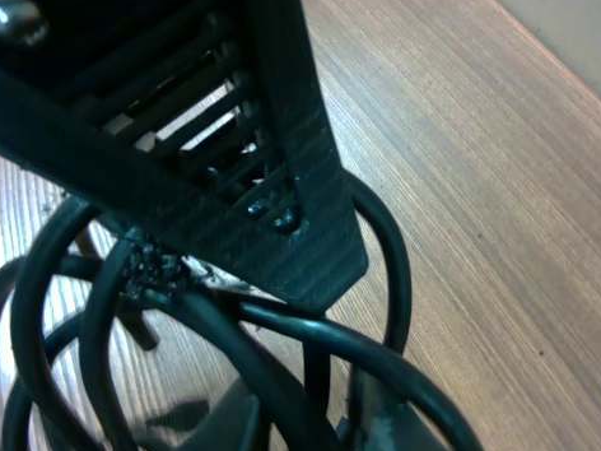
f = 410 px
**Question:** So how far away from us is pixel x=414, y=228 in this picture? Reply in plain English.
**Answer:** Somewhere near 35.6 centimeters.

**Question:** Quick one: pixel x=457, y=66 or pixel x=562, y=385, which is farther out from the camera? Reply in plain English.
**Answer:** It's pixel x=457, y=66.

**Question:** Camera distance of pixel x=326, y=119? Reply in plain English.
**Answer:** Somewhere near 7.2 centimeters.

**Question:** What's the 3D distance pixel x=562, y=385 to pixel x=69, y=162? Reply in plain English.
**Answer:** roughly 35.6 centimeters

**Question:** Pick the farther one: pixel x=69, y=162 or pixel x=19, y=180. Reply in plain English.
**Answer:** It would be pixel x=19, y=180.

